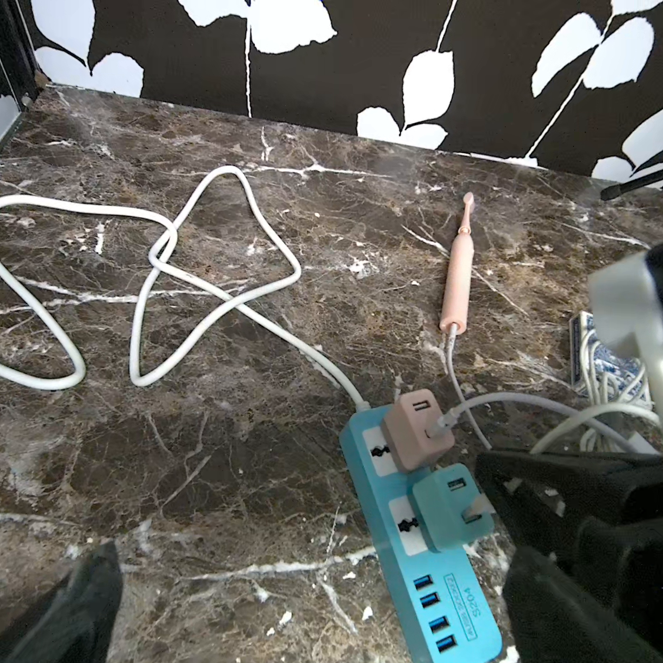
> How far forward, along the gripper's axis, is the teal power strip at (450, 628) from the tips of the jaws (cm)?
7.7 centimetres.
> Relative to my fingertips, how far to the side is the teal power strip (cm)?
Right: 8.8 centimetres.
> The teal power strip: how far above or below the gripper axis, as the wrist camera sees it (cm)?
Down: 16.4 centimetres.
